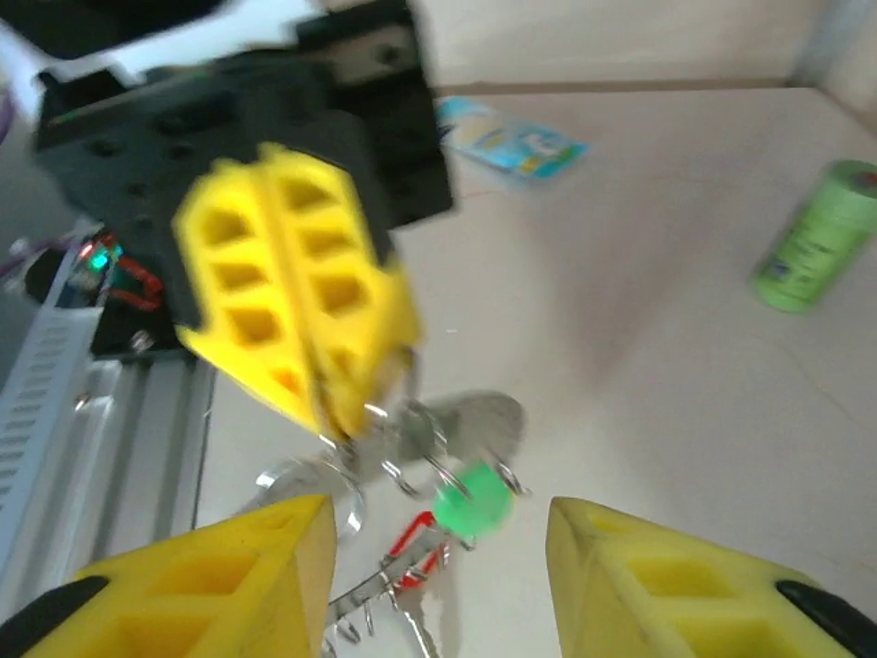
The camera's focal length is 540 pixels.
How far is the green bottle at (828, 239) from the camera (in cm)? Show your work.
Actual span ≈ 4.5 cm
Endpoints: (798, 218), (853, 256)
Apparent span = √((853 - 798)² + (256 - 218)²) = 67 px
Distance from the camera = focal length · actual span / apparent span = 540 · 4.5 / 67 = 36.3 cm
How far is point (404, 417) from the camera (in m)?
0.127
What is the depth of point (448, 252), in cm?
45.0
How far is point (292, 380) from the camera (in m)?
0.117
